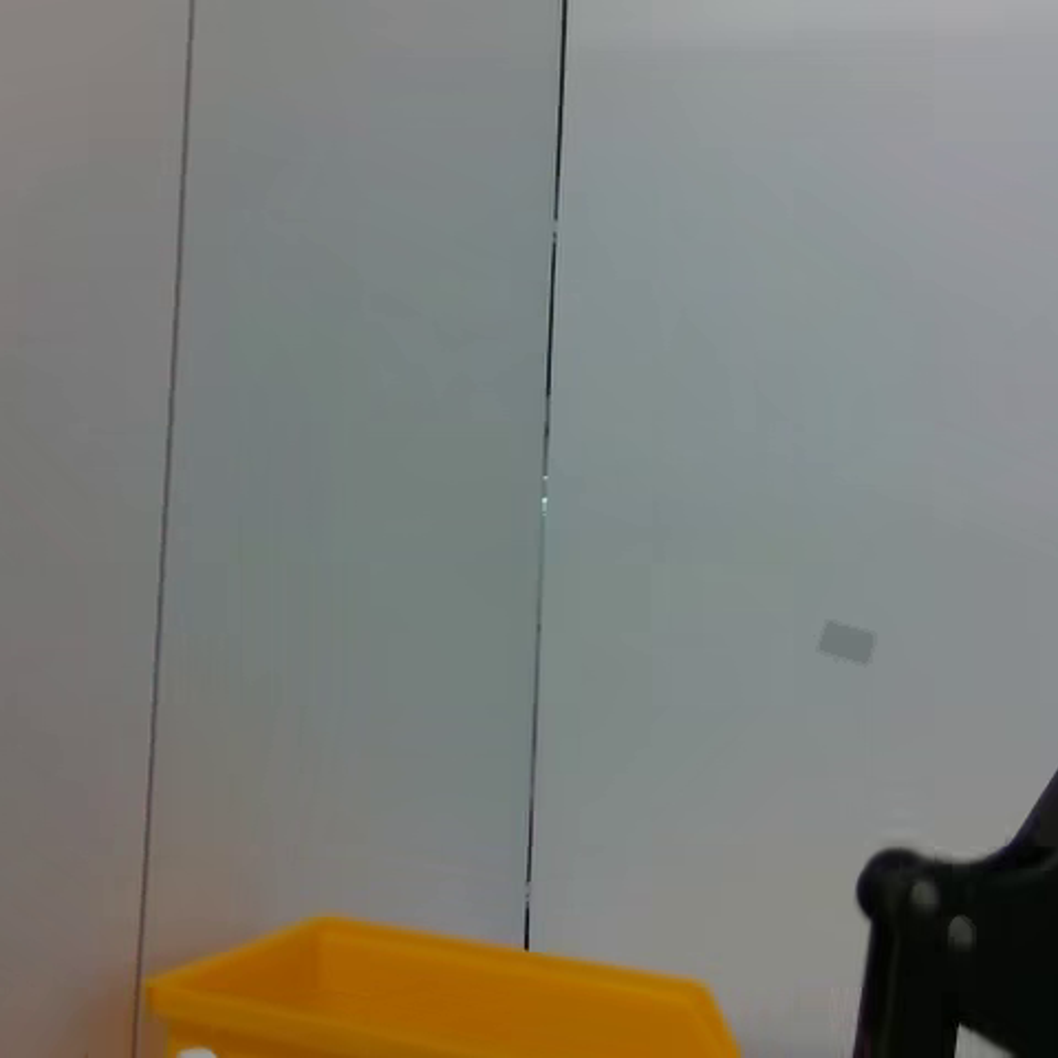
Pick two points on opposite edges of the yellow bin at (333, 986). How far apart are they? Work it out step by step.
Real size ~ 22.6 cm
Edges: (148, 988), (704, 988)
Apparent size = 704 - 148 = 556 px
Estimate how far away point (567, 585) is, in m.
0.912
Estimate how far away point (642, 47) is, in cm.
91.2
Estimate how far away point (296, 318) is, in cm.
66.0
